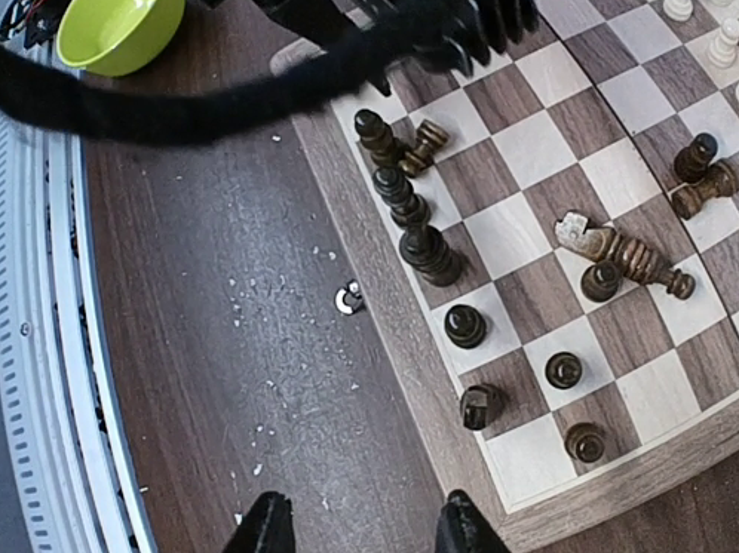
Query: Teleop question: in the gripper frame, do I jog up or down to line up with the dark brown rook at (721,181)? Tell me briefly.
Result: It's up.
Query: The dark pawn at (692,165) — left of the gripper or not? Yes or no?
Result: no
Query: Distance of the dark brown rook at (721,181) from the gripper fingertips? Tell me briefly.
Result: 19.1 cm.
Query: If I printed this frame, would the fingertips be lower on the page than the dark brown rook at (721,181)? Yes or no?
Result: Yes.
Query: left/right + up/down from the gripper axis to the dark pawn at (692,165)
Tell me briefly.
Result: Shift 14.1 cm to the right and 4.6 cm up.
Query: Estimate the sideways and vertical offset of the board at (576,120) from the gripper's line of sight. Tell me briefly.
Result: Approximately 10.1 cm to the right and 5.3 cm up.
